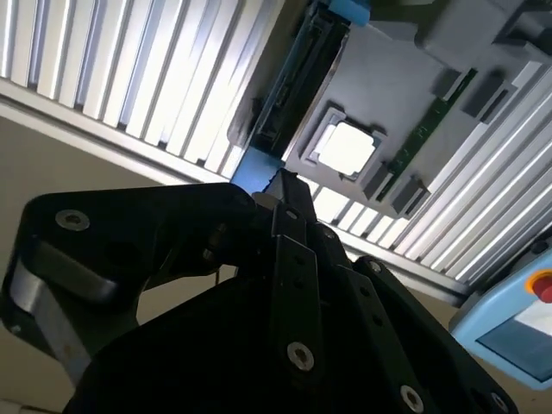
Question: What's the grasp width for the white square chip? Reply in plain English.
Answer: The width across the white square chip works out to 49 mm.

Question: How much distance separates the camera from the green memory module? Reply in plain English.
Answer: From the lens, the green memory module is about 293 mm away.

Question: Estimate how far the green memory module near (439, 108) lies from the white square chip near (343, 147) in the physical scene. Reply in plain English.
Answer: The segment joining the white square chip near (343, 147) and the green memory module near (439, 108) has a length of 88 mm.

